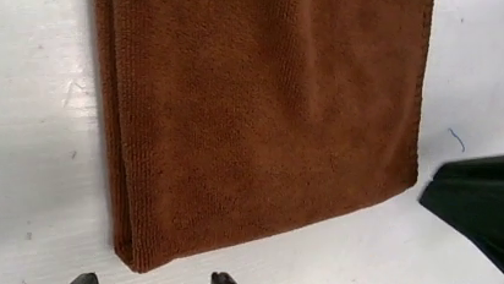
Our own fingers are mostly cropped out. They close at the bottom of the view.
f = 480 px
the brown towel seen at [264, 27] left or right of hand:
right
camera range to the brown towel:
7.0 inches
